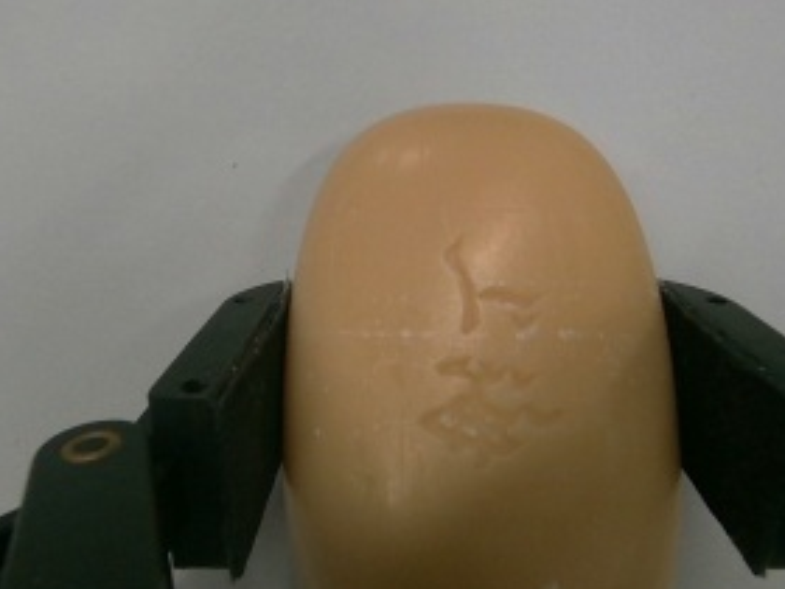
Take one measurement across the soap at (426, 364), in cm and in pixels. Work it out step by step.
Real span ≈ 5.1 cm
Edge pixels: (287, 364), (668, 364)
Span in pixels = 668 − 287 = 381 px
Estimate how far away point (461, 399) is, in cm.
7.3
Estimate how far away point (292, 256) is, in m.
0.113
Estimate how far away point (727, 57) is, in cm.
12.7
